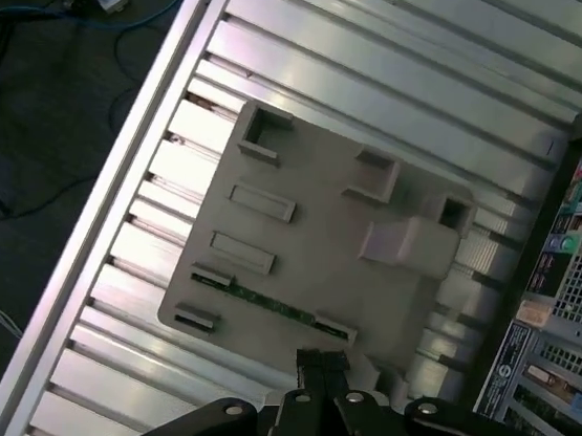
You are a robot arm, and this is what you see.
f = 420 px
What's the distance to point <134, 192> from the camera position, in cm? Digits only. 36.4
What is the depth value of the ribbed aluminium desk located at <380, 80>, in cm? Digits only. 36.9
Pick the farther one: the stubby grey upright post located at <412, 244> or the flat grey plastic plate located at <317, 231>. flat grey plastic plate
